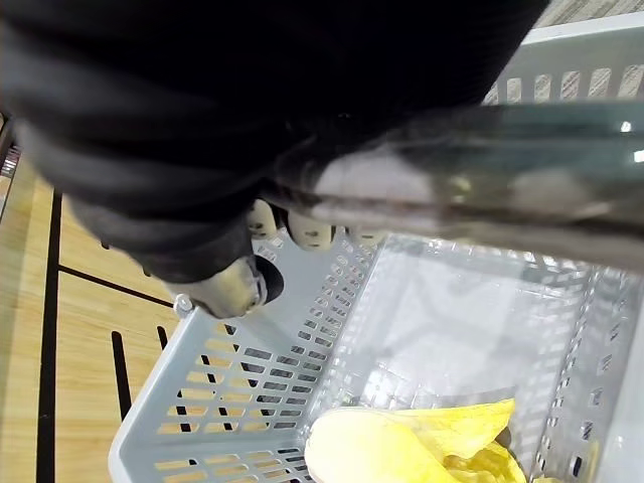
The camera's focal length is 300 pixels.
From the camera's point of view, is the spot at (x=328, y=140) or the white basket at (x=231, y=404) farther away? white basket at (x=231, y=404)
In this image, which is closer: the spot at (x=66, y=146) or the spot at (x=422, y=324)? spot at (x=66, y=146)
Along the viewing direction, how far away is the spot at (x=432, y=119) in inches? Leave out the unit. 2.2
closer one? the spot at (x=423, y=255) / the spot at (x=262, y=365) spot at (x=262, y=365)
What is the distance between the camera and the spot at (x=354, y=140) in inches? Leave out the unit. 2.4
